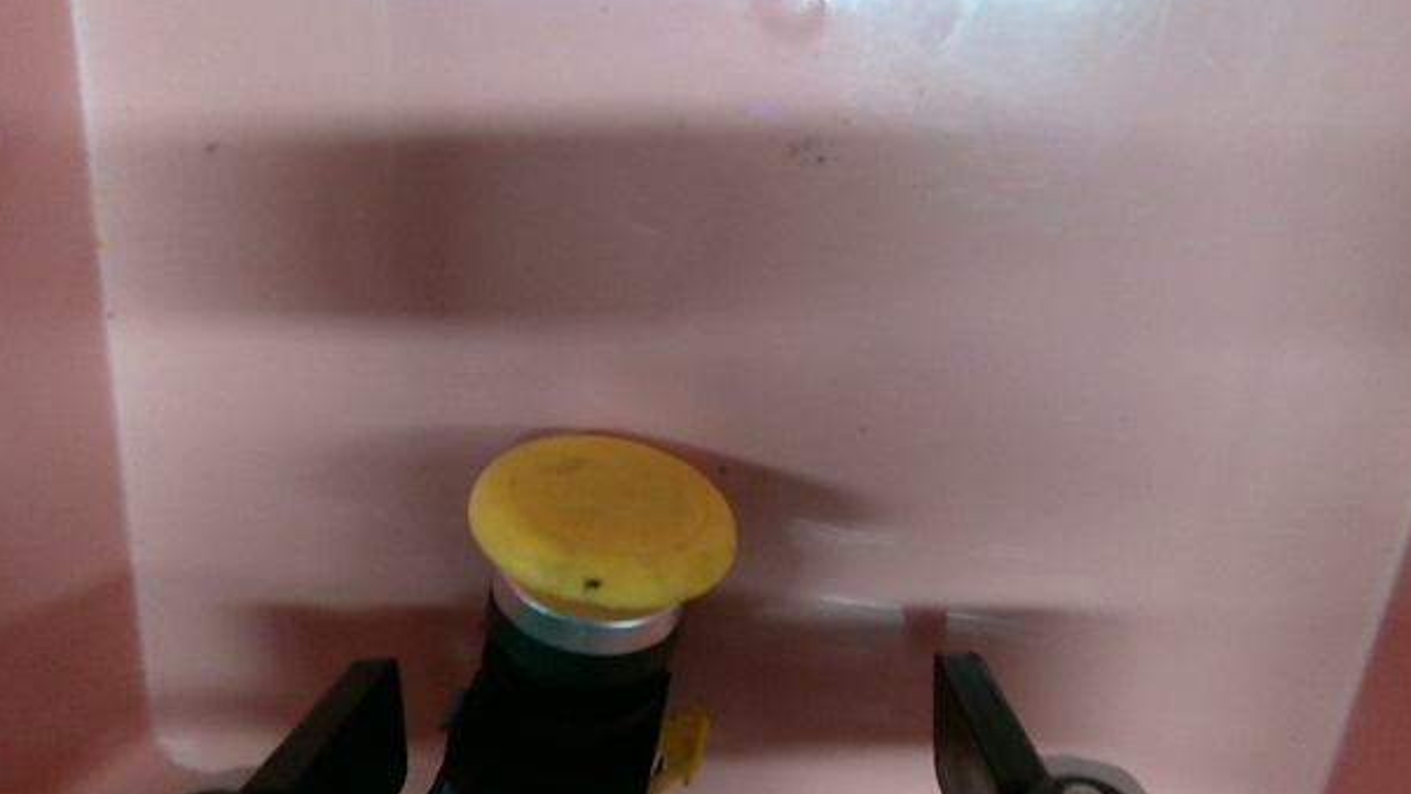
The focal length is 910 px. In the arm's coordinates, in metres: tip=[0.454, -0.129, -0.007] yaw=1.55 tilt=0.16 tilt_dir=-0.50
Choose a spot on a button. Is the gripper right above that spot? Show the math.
Button: at (597, 537)
Spot straight below the gripper: (671, 687)
Error right in the picture ≈ -0.006 m
Error up in the picture ≈ 0.042 m
Picture right, in the arm's axes = (cos(yaw), sin(yaw)) = (cos(1.55), sin(1.55)) = (0.021, 1.000)
Picture up, in the arm's axes = (-sin(yaw), cos(yaw)) = (-1.000, 0.021)
Move = error right × picture right + error up × picture up = -0.006 × (0.021, 1.000) + 0.042 × (-1.000, 0.021) = (-0.042, -0.005) m
Goal = tip + move = (0.454, -0.129) + (-0.042, -0.005) = (0.412, -0.134) m
Distance to move = √((-0.042)² + (-0.005)²) = 0.042 m
Lined up (within 0.02 m)? 0.042 ≥ 0.02, so no
